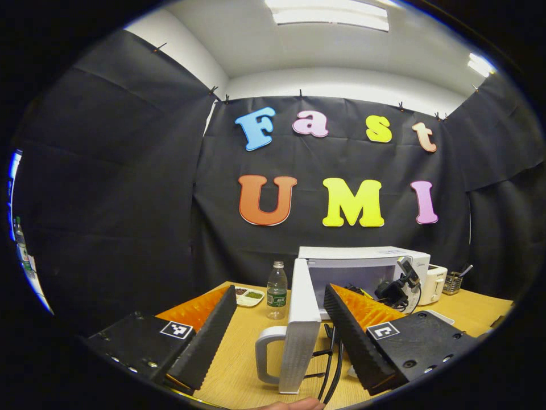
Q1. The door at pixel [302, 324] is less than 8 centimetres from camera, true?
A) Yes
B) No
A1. B)

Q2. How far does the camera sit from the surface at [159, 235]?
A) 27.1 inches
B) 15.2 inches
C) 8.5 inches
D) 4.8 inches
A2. A)

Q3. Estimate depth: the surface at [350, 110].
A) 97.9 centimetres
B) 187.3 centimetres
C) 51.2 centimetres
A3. A)

